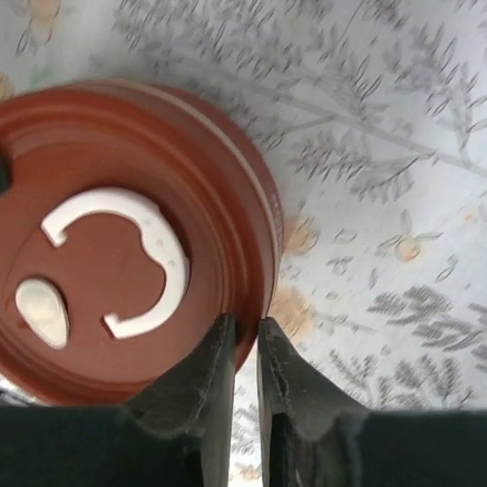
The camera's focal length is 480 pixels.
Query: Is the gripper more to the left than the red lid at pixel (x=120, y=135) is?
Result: nope
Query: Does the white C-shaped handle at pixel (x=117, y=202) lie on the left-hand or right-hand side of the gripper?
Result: It's left for the white C-shaped handle at pixel (x=117, y=202).
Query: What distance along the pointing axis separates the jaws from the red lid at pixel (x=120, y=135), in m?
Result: Something like 0.03 meters.
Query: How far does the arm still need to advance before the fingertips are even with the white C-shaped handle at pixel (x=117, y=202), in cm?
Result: 2 centimeters more.
